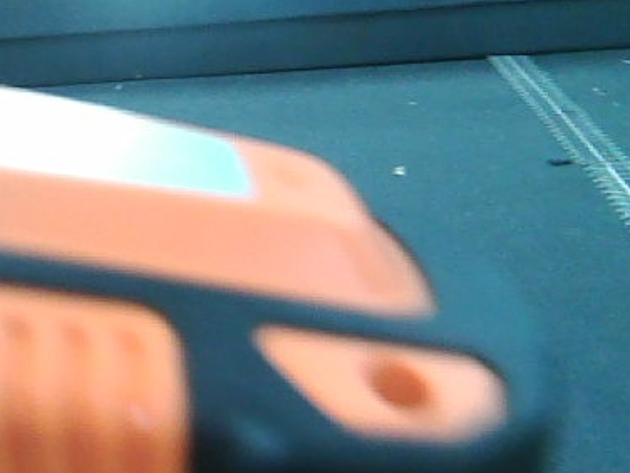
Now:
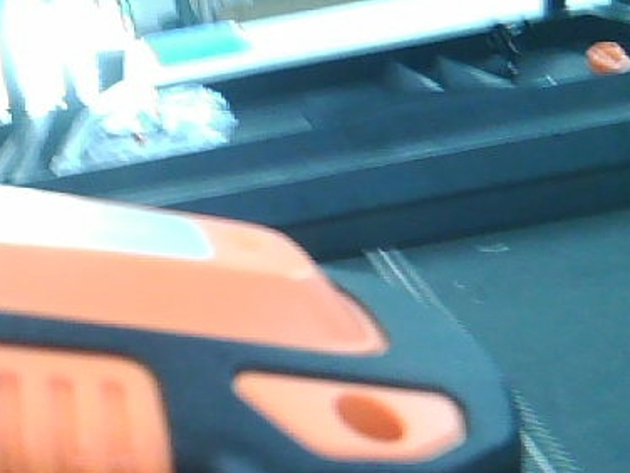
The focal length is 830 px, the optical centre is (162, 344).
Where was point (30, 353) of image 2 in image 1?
moved
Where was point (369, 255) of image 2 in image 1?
[493, 59]
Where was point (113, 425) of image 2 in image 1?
moved
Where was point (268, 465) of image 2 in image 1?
moved
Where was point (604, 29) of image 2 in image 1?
out of view
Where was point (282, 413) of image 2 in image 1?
moved
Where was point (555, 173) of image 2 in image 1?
out of view
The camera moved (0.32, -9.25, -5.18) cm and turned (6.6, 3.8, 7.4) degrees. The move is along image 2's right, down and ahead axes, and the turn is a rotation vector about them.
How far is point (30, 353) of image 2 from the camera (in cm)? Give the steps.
In image 1: it moved, so can't triangulate
Estimated depth ≈ 6.8 cm
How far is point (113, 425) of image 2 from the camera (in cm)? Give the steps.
In image 1: it moved, so can't triangulate
Estimated depth ≈ 6.4 cm
